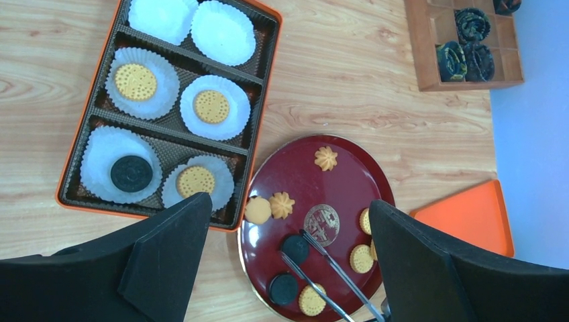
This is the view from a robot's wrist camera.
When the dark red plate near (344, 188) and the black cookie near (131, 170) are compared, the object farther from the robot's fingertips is the dark red plate.
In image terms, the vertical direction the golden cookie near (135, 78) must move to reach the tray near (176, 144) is down.
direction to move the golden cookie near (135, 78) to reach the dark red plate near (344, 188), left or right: right
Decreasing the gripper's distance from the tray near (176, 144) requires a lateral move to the left.
